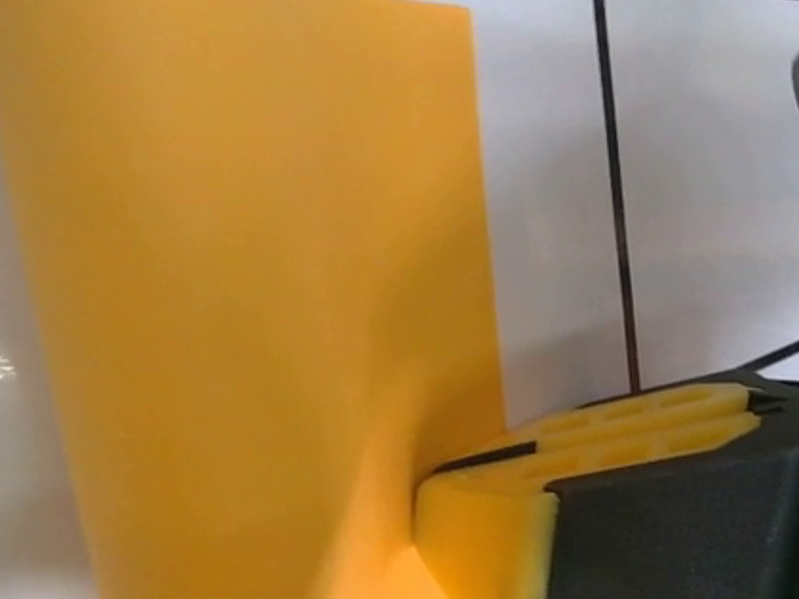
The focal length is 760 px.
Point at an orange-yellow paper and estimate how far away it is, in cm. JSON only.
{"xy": [240, 132], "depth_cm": 11.3}
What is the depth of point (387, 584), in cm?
14.2
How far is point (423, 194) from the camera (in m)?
0.137
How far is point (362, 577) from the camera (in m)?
0.137
